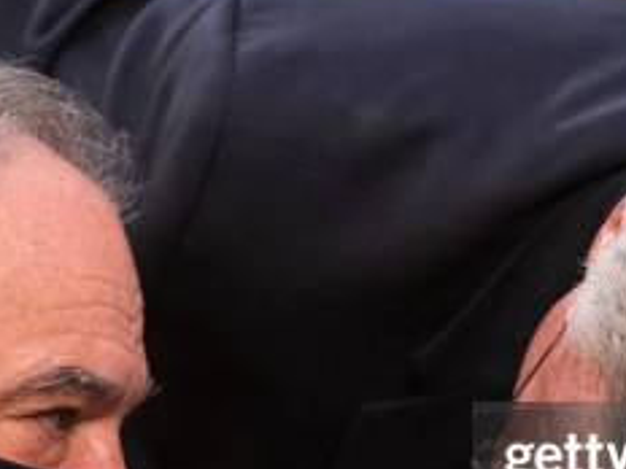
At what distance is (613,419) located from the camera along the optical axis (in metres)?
3.99

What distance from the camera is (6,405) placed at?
3757 mm

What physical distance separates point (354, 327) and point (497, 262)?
0.50ft

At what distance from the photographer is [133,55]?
4.80 m

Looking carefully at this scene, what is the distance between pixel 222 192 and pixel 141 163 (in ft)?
0.30

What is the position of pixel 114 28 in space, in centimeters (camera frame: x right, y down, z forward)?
(-20, -20, 494)

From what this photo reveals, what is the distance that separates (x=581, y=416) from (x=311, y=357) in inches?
26.2

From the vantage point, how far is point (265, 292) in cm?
462

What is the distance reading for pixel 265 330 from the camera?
4656 millimetres

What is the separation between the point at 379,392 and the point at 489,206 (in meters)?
0.27

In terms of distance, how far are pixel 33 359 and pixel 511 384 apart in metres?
0.92

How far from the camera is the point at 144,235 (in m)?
4.53

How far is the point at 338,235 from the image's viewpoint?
460cm

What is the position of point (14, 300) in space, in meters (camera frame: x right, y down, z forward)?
(-0.22, 0.05, 3.74)

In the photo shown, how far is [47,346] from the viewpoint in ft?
12.3

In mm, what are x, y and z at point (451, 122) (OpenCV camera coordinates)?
(129, -104, 4611)

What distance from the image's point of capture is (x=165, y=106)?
15.2 feet

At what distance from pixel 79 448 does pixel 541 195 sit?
2.57ft
